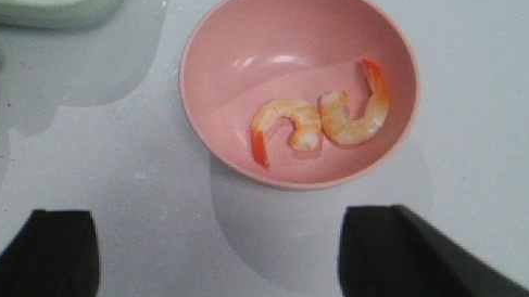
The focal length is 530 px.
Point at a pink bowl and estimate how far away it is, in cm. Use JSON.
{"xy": [291, 37], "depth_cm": 36.1}
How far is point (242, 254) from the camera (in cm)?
32.3
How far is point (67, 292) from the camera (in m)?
0.089
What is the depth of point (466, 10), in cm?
38.7
